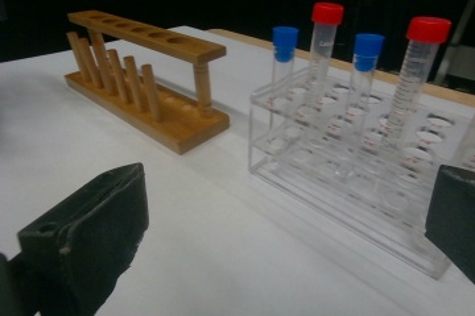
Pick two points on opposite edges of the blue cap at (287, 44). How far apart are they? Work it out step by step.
True size ≈ 1.4 cm
Edges: (273, 44), (296, 44)
Size in pixels = 296 - 273 = 23 px
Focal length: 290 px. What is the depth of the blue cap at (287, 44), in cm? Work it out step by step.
Depth = focal length · true size / size in pixels = 290 · 1.4 / 23 = 17.7 cm
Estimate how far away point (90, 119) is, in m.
0.318
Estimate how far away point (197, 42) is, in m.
0.263
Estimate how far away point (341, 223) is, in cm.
20.6
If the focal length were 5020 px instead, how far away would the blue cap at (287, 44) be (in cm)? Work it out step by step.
Depth = focal length · true size / size in pixels = 5020 · 1.4 / 23 = 305.6 cm
